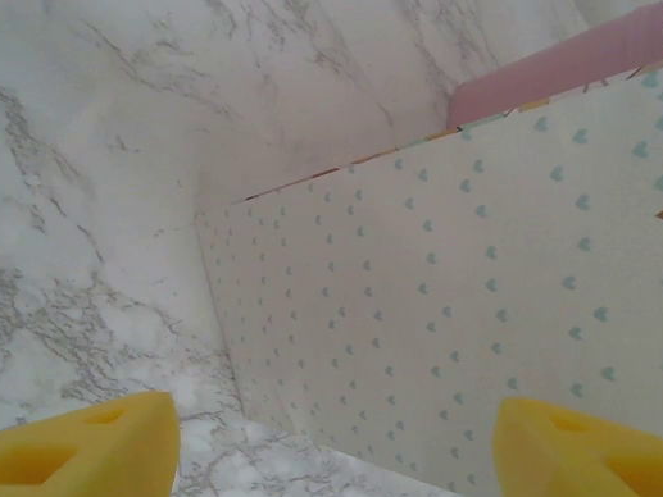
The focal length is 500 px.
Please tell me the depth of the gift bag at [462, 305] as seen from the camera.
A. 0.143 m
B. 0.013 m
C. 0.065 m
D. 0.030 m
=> A
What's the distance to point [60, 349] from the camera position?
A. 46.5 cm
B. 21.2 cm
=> B
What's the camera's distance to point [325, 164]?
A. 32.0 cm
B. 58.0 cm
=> A
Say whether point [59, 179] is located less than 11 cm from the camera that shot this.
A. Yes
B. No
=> B
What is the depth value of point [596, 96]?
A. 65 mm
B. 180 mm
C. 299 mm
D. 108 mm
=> D
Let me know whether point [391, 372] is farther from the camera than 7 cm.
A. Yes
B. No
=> A
